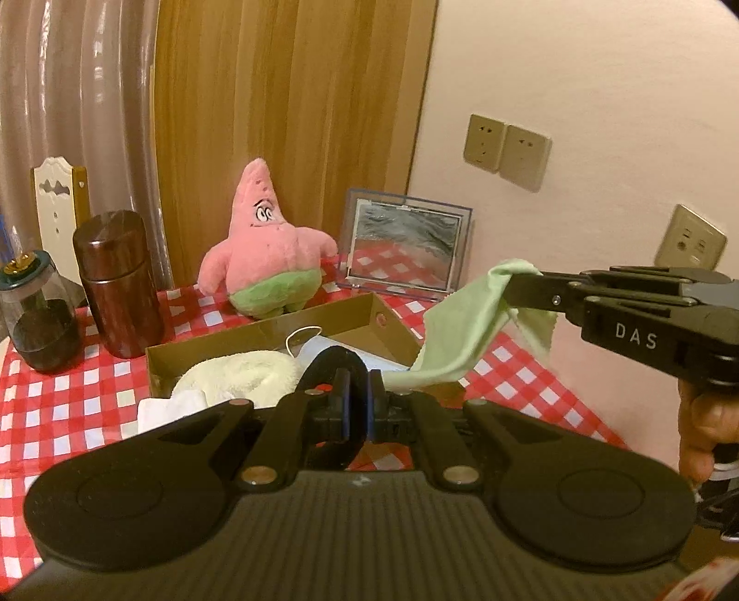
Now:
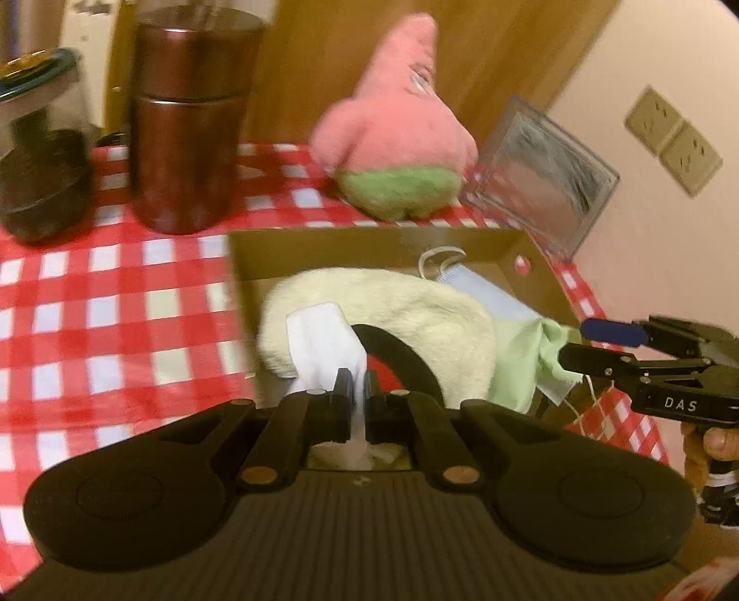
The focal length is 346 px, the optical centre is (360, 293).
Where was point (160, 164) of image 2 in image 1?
[110, 316]
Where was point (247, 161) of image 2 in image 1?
[174, 302]
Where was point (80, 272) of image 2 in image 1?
[78, 386]
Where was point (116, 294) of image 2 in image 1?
[99, 396]
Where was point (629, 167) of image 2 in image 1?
[479, 195]
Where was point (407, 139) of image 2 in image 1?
[253, 261]
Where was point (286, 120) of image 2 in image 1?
[195, 266]
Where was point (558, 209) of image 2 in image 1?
[423, 261]
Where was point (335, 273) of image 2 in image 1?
[210, 361]
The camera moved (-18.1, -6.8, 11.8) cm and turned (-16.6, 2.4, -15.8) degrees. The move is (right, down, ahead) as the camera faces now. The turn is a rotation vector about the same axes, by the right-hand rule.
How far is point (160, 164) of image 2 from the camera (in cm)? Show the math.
In image 1: (110, 316)
Lens distortion: too large to triangulate
Depth ≈ 23.2 cm
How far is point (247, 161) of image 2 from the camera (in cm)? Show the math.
In image 1: (174, 302)
Lens distortion: too large to triangulate
Depth ≈ 37.9 cm
